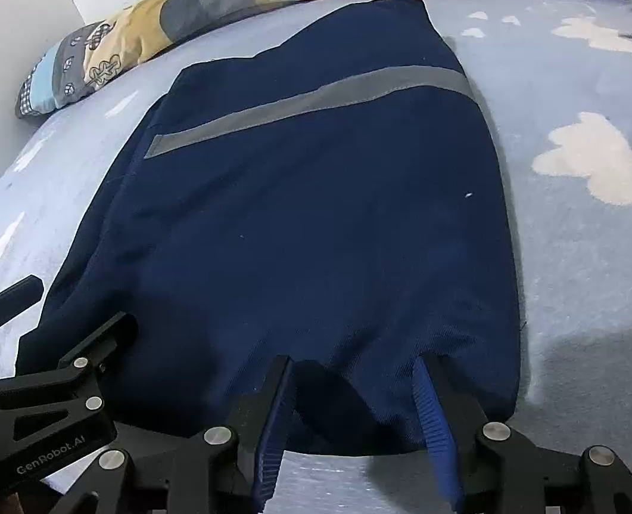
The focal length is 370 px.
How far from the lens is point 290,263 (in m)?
0.15

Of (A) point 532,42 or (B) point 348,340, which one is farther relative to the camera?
(A) point 532,42

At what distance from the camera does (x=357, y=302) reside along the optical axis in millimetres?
130

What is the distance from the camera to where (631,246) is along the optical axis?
138 mm

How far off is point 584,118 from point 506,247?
16.1 cm

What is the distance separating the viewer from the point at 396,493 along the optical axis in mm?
127

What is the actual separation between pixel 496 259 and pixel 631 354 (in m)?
0.08

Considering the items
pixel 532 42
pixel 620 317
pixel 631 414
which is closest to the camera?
pixel 631 414

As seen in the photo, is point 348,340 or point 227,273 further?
point 227,273

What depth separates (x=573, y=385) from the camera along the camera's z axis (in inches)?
4.64

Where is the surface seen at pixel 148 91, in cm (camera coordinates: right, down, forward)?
(-27.6, -26.7, 50.7)

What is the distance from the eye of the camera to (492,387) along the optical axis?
109mm

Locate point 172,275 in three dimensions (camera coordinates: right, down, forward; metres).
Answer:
(-0.070, 0.009, 0.168)

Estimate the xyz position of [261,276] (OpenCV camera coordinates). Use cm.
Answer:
(-2.3, 0.8, 15.1)

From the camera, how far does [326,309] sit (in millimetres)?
133

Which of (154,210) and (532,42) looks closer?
(154,210)

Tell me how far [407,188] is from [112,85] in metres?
0.82

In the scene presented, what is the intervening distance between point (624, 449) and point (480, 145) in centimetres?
15.7

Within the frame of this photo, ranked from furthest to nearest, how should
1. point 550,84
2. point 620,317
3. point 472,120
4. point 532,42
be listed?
point 532,42
point 550,84
point 472,120
point 620,317

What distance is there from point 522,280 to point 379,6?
0.25 metres

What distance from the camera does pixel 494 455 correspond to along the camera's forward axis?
6.4 cm

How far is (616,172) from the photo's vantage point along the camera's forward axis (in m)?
0.16

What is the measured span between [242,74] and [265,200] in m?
0.14
